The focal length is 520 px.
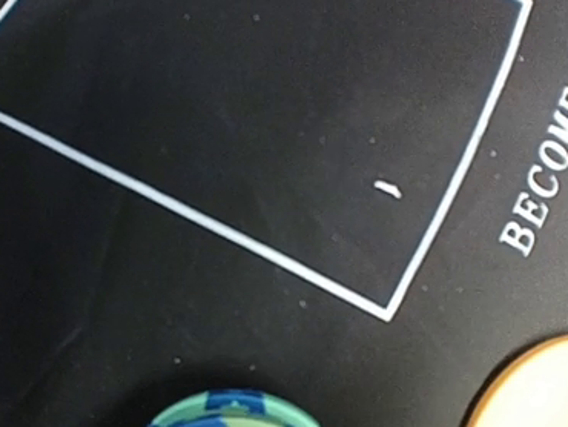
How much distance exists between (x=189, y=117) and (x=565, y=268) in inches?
3.08

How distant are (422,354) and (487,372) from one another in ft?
0.047

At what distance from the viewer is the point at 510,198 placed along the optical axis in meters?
0.092

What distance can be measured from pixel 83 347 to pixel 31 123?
45mm

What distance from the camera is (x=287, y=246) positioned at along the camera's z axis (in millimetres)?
92

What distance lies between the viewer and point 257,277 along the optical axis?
0.301 feet

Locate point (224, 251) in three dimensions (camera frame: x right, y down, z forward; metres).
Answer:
(-0.011, 0.007, 0.092)

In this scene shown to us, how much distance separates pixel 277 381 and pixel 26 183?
60mm

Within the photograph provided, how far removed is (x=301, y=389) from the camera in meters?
0.092

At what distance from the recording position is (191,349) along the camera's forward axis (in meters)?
0.092

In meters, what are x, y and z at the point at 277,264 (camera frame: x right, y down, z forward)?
(-0.001, 0.009, 0.092)

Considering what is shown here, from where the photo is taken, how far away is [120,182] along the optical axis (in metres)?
0.091

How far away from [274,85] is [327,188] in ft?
0.068

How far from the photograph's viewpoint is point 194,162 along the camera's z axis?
9.1cm

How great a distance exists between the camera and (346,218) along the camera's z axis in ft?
0.302

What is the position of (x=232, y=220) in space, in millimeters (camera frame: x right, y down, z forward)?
(-9, 1, 92)

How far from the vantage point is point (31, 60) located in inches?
3.53
